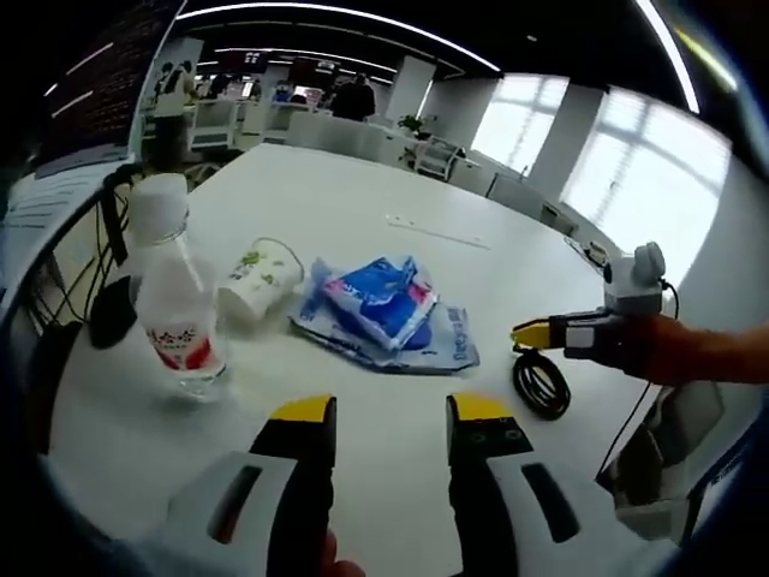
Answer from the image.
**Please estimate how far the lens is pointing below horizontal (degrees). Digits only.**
37

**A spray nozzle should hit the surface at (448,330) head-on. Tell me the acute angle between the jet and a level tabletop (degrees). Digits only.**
73

